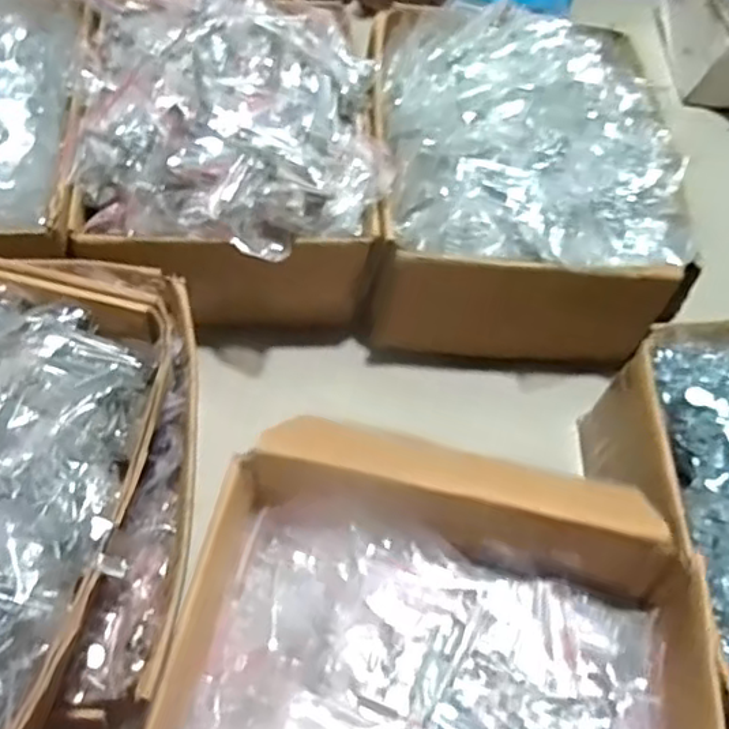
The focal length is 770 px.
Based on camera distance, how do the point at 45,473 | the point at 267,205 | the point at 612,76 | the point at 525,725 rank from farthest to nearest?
1. the point at 612,76
2. the point at 267,205
3. the point at 525,725
4. the point at 45,473

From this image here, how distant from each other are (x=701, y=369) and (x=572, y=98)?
0.26 meters

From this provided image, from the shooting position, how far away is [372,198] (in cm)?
64.7

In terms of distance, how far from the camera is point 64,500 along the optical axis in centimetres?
36.6

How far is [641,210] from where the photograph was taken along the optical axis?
68.3 centimetres

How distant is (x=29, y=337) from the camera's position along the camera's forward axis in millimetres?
430

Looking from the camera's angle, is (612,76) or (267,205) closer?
(267,205)

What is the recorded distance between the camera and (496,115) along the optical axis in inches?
26.46

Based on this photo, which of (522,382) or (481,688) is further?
(522,382)

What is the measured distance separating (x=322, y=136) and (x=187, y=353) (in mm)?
222

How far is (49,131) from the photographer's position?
64.6 cm

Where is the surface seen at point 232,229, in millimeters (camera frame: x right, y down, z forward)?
(-105, -106, 598)

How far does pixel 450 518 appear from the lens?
0.49 metres

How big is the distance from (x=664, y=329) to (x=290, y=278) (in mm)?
308

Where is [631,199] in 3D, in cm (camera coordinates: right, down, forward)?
(22.1, -13.9, 67.8)

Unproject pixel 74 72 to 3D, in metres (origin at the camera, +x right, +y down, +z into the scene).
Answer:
(-0.264, -0.266, 0.672)

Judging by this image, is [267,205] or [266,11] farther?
[266,11]

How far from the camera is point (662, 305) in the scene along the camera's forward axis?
26.43 inches

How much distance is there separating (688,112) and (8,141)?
77.4 cm

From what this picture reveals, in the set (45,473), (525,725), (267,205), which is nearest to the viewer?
(45,473)

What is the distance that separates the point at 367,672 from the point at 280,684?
0.05 metres

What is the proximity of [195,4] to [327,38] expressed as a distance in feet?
0.49

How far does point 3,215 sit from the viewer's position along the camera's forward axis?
23.99 inches
